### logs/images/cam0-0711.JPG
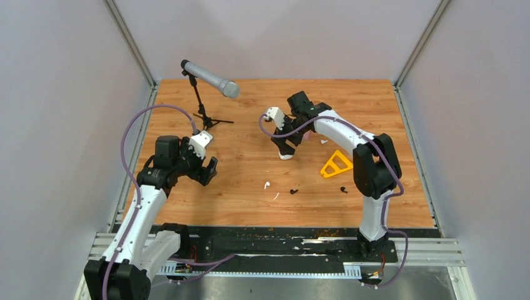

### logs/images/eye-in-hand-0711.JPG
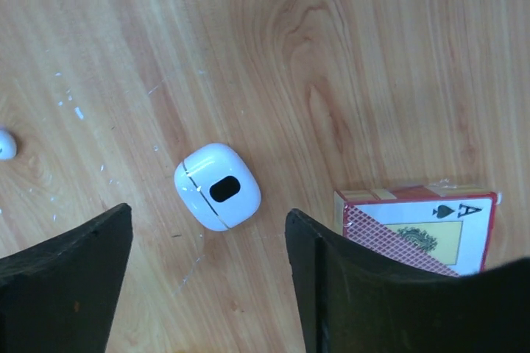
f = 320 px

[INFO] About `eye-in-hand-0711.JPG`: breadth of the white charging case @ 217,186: 4 centimetres.
